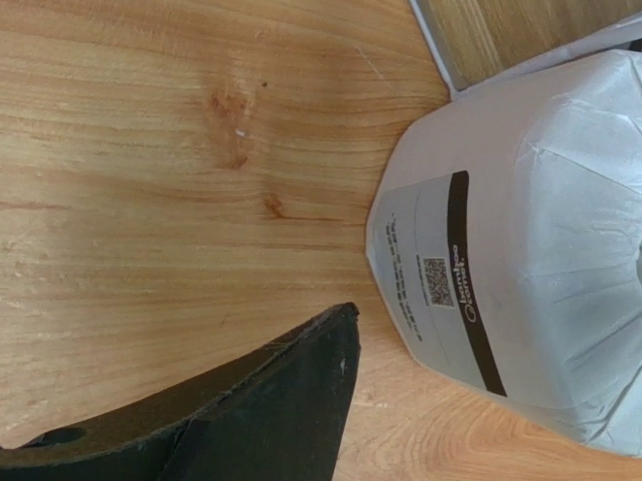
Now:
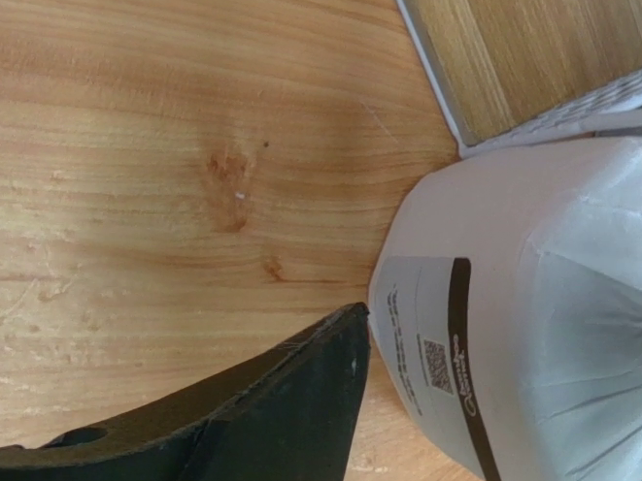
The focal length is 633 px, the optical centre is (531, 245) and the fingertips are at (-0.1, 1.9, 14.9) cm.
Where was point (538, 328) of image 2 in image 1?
[535, 220]
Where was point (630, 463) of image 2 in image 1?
[625, 353]
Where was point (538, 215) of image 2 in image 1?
[532, 118]
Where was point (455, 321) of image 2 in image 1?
[454, 232]
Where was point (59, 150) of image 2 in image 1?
[64, 83]
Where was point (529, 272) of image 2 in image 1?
[526, 168]
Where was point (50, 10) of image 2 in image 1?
out of view
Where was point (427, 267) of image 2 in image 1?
[425, 188]
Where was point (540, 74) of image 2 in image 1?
[527, 22]
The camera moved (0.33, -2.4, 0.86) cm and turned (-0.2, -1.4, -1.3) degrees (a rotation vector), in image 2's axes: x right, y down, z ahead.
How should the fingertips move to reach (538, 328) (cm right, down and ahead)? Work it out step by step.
Match in image 1: (535, 220)
Lens distortion: small
Without the rotation = (535, 220) rotated by (0.2, 1.4, 1.3) degrees = (551, 218)
Parallax in y = 218 - 328 = -110 px
Pixels from centre = 218 - 245 = -27 px
Depth = (focal length × move down - pixels from centre × move ahead) / parallax = (633 × (-2.4) - (-27) × 0.86) / (-110) = (-1519.2 - (-23.22)) / (-110) = -1495.98 / (-110) = 13.6 cm
Right of the camera = (x - centre x) × depth / focal length = (538 - 531) × 13.6 / 633 = 0.2 cm
Down from the camera = (y - centre y) × depth / focal length = (328 - 245) × 13.6 / 633 = 1.8 cm
Offset = (right, down, depth) - fingertips = (0.2, 1.8, 13.6) - (-0.1, 1.9, 14.9) = (0.3, -0.1, -1.3) cm
Would the fingertips close on that exact spot? maybe
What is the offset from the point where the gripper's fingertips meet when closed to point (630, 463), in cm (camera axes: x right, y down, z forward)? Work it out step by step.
Match in image 1: (625, 353)
Lens distortion: small
Without the rotation = (625, 353) rotated by (0.2, 1.4, 1.3) degrees = (638, 353)
Parallax in y = 353 - 463 = -110 px
Pixels from centre = 353 - 245 = 108 px
Depth = (focal length × move down - pixels from centre × move ahead) / parallax = (633 × (-2.4) - 108 × 0.86) / (-110) = (-1519.2 - 92.88) / (-110) = -1612.08 / (-110) = 14.7 cm
Right of the camera = (x - centre x) × depth / focal length = (630 - 531) × 14.7 / 633 = 2.3 cm
Down from the camera = (y - centre y) × depth / focal length = (463 - 245) × 14.7 / 633 = 5.1 cm
Offset = (right, down, depth) - fingertips = (2.3, 5.1, 14.7) - (-0.1, 1.9, 14.9) = (2.4, 3.2, -0.2) cm
Would the fingertips close on that exact spot? maybe
